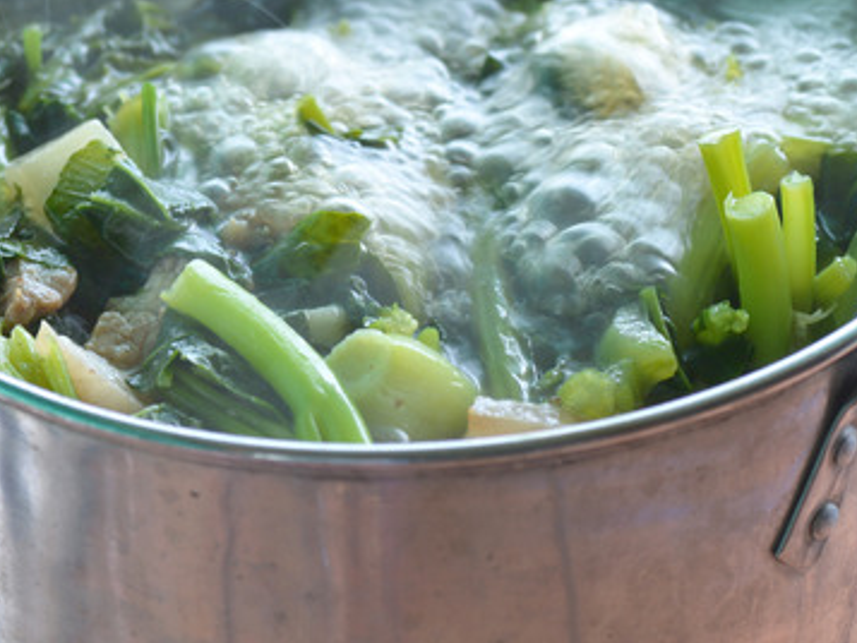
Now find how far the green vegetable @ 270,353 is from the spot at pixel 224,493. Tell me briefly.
Estimated: 5.2 cm.
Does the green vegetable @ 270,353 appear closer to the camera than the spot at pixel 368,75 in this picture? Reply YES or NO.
YES
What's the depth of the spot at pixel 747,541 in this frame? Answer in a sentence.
It's 49.1 cm away.
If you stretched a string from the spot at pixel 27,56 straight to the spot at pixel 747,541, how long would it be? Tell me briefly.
About 22.7 cm apart.
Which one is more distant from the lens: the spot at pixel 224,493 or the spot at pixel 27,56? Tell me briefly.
the spot at pixel 27,56
